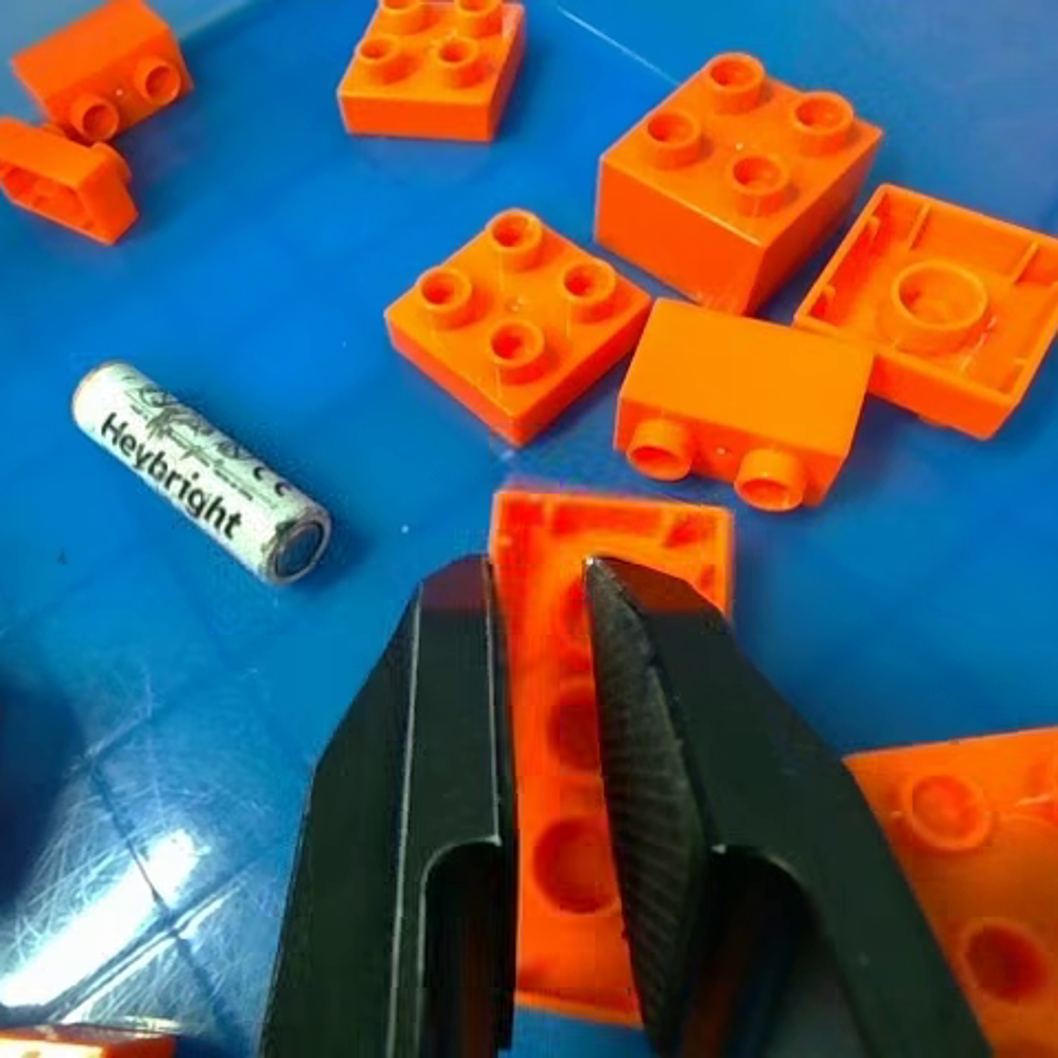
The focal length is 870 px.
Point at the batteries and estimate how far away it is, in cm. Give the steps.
Position in the image: (197, 470)
Opposite edges: (172, 506), (226, 436)
Size in the image = √((226 − 172)² + (506 − 436)²) = 88 px
Physical size ≈ 1.4 cm
Depth = focal length × physical size / size in the image = 870 × 1.4 / 88 = 13.8 cm
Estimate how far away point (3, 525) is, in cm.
14.8
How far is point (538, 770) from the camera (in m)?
0.102
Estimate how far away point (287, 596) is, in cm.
13.4
